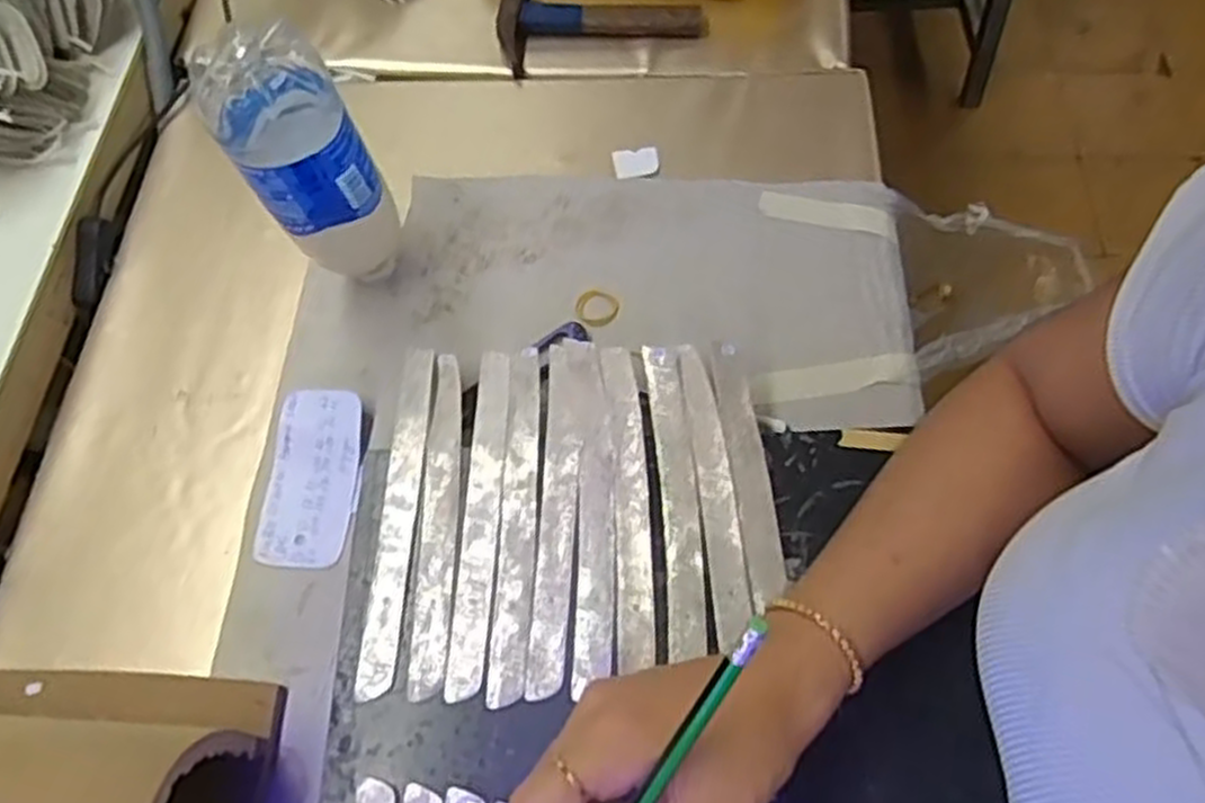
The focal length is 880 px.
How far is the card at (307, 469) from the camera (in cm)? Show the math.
Edges: (331, 389), (294, 569)
True size ≈ 10.9 cm
Size in pixels = √((331 - 294)² + (569 - 389)²) = 184 px
Depth = focal length × true size / size in pixels = 880 × 10.9 / 184 = 52.1 cm
